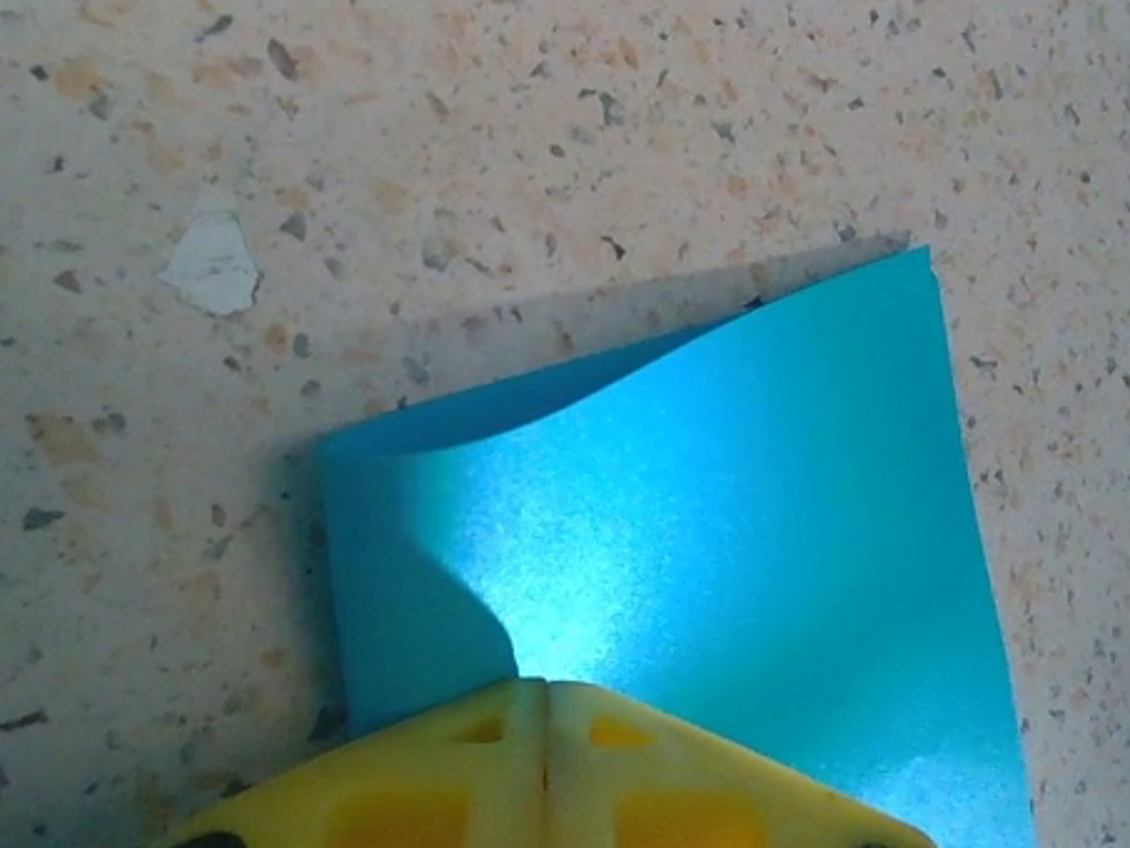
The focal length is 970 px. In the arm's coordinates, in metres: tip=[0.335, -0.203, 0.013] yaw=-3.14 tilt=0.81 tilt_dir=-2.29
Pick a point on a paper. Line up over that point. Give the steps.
Paper: pixel (712, 522)
Where the gripper would land: (522, 731)
Gap right in the image ~ 0.021 m
Gap up in the image ~ 0.020 m
Image right, in the arm's axes = (cos(yaw), sin(yaw)) = (cos(-3.14), sin(-3.14)) = (-1.000, -0.002)
Image up, in the arm's axes = (-sin(yaw), cos(yaw)) = (0.002, -1.000)
Move = gap right * image right + gap up * image up = 0.021 * (-1.000, -0.002) + 0.020 * (0.002, -1.000) = (-0.021, -0.020) m
New position = tip + move = (0.335, -0.203) + (-0.021, -0.020) = (0.314, -0.223) m
Distance to move = sqrt((-0.021)**2 + (-0.020)**2) = 0.029 m
Lined up before the move (within 0.02 m)? 0.029 >= 0.02, so no
